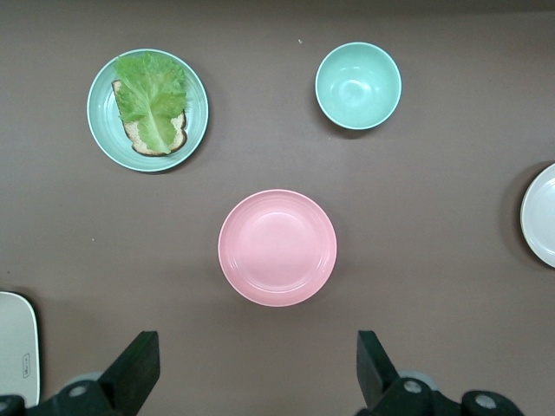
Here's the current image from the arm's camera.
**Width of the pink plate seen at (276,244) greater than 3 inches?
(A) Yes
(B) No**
A

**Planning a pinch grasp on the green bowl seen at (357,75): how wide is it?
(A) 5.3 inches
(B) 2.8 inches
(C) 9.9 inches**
A

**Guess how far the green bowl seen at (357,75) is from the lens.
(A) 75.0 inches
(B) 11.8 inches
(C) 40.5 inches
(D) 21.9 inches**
D

